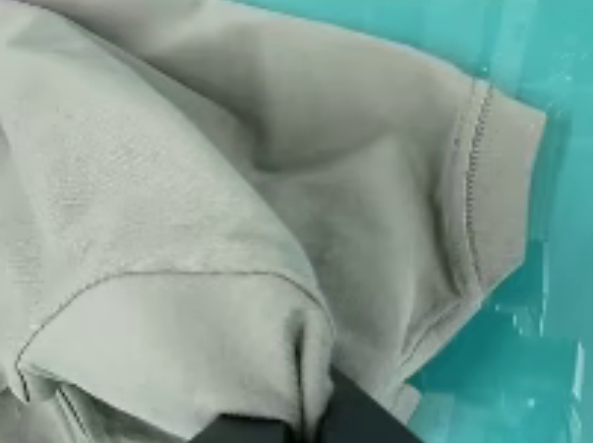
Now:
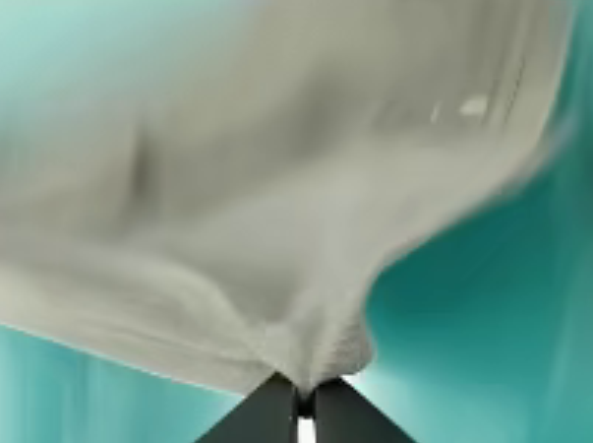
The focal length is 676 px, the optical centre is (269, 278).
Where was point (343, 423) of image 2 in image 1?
on the gripper
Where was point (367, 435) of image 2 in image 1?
on the gripper
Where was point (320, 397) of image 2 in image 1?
on the gripper
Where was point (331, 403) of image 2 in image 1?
on the gripper
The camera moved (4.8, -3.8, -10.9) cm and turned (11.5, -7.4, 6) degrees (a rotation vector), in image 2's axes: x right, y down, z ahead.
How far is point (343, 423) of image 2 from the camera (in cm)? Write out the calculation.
In image 1: it moves with the camera, so can't triangulate
Depth by eye ~ 13.0 cm
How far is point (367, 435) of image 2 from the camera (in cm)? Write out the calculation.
In image 1: it moves with the camera, so can't triangulate
Depth by eye ~ 12.4 cm
